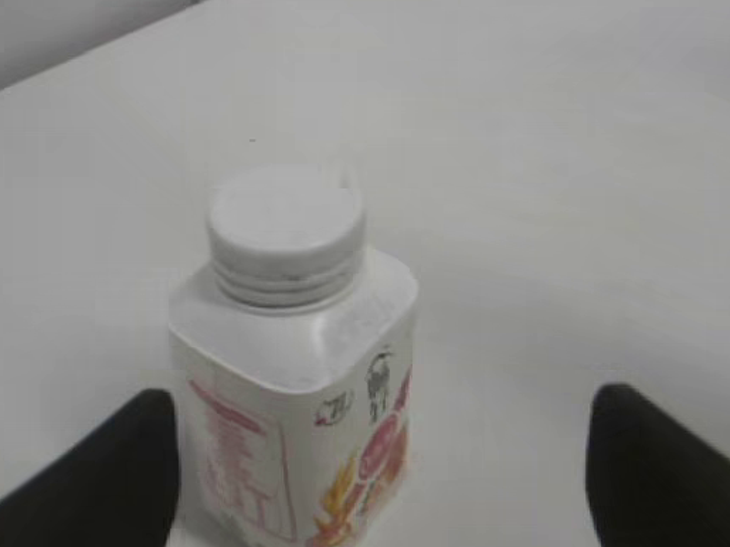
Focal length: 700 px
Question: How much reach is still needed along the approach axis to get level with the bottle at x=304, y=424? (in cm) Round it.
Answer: Approx. 5 centimeters

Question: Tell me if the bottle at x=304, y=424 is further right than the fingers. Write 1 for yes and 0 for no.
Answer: 0

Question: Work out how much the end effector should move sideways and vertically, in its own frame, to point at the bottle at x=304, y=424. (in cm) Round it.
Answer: 2 centimeters to the left; 3 centimeters down

